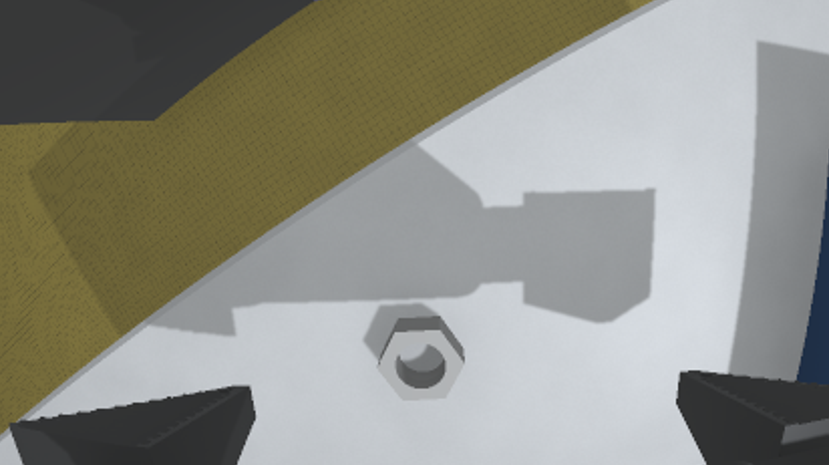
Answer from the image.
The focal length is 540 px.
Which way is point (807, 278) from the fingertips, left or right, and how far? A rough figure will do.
Right by 11 cm.

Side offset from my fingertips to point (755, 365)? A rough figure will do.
Right by 9 cm.

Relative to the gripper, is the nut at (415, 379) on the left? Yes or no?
Yes.

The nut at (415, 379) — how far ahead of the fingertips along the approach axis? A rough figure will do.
~2 cm.

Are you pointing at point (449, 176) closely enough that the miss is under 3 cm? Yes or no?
No.

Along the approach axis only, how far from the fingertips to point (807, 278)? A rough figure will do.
~3 cm.

